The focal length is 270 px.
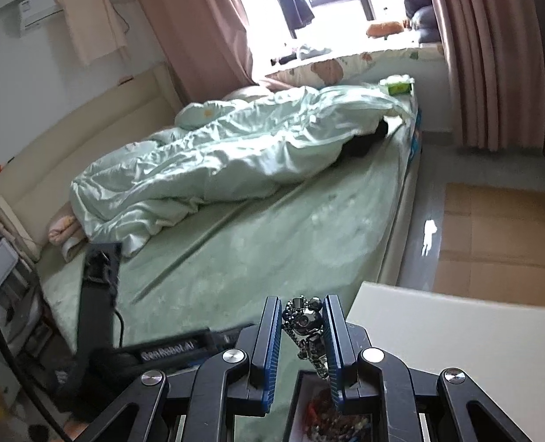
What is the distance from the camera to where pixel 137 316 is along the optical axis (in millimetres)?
497

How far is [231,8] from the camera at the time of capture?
1.36 meters

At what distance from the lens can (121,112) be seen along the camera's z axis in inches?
72.88

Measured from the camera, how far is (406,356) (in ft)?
0.85

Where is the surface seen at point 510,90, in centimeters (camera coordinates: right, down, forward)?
(118.9, -71.0, 85.4)

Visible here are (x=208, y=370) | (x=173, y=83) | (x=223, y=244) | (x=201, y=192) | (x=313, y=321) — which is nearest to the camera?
(x=208, y=370)

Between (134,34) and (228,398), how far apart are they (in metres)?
2.69

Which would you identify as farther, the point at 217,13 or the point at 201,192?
the point at 217,13

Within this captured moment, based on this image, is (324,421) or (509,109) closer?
(324,421)

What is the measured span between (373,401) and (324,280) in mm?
354

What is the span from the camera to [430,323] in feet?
0.91

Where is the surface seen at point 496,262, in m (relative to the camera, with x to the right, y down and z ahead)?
(0.779, 0.134, 0.698)

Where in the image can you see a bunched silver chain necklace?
(306, 331)

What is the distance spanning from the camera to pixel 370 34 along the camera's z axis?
5.417 ft

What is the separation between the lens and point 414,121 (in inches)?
38.70

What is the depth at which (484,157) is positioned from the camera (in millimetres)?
1150

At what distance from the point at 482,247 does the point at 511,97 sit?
0.89 metres

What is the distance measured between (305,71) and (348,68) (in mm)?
295
